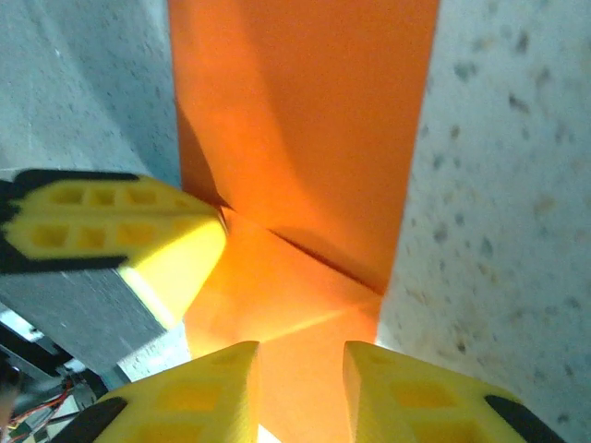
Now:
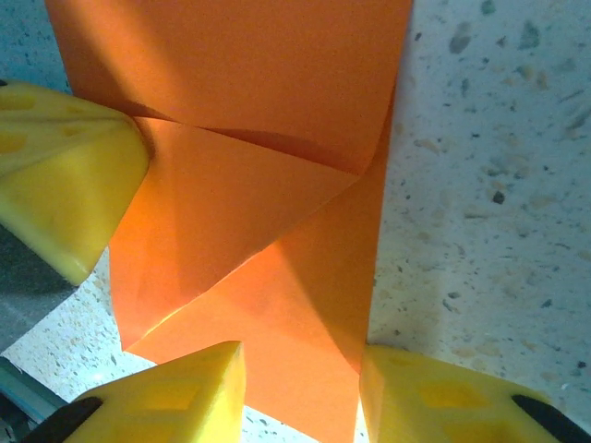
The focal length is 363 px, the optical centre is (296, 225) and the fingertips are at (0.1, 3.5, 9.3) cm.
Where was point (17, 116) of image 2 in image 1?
[146, 209]
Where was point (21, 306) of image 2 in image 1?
[129, 340]
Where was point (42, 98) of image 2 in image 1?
[161, 193]
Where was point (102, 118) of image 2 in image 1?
[199, 212]
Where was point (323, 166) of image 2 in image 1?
[348, 278]
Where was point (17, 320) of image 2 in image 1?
[124, 347]
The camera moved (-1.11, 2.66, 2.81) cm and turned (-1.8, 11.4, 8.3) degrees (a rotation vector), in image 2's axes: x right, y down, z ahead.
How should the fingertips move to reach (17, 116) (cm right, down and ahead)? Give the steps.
Match in image 1: (146, 209)
Lens distortion: small
Without the rotation = (146, 209) rotated by (1.8, -11.4, -8.3) degrees = (51, 225)
Disparity in y = 225 - 116 = 109 px
Pixels from centre = 225 - 225 = 0 px
Depth = (focal length × move down - pixels from centre × move ahead) / disparity = (363 × 2.66 - 0 × 2.81) / 109 = (965.58 - 0) / 109 = 965.58 / 109 = 8.9 cm
Right of the camera = (x - centre x) × depth / focal length = (17 - 296) × 8.9 / 363 = -6.8 cm
Down from the camera = (y - centre y) × depth / focal length = (116 - 225) × 8.9 / 363 = -2.7 cm
Offset = (right, down, depth) - fingertips = (-6.8, -2.7, 8.9) - (0.1, 3.5, 9.3) = (-6.9, -6.2, -0.4) cm
Between the fingers? no
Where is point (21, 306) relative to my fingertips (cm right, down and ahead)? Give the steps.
Match in image 1: (129, 340)
Lens distortion: small
Without the rotation = (129, 340) rotated by (1.8, -11.4, -8.3) degrees = (55, 371)
Disparity in y = 371 - 306 = 65 px
Pixels from centre = 371 - 225 = 146 px
Depth = (focal length × move down - pixels from centre × move ahead) / disparity = (363 × 2.66 - 146 × 2.81) / 65 = (965.58 - 410.26) / 65 = 555.32 / 65 = 8.5 cm
Right of the camera ≈ -6.6 cm
Down from the camera ≈ 2.0 cm
Offset = (right, down, depth) - fingertips = (-6.6, 2.0, 8.5) - (0.1, 3.5, 9.3) = (-6.7, -1.5, -0.8) cm
Between the fingers? no
